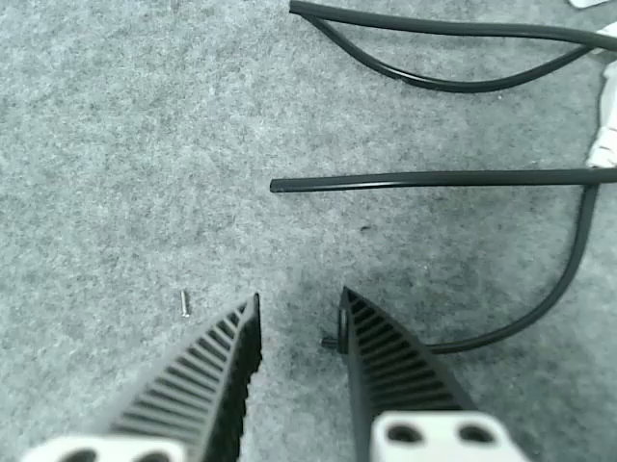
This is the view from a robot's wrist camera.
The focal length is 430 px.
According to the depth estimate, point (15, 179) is 183 millimeters from the camera.
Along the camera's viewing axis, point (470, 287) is 149 millimeters out.
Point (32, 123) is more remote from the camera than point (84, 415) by 36 millimeters.
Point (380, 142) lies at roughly 168 millimeters from the camera.
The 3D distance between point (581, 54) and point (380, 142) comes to 84 millimeters.
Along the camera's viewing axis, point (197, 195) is 171 millimeters out.
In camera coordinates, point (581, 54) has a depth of 166 millimeters.
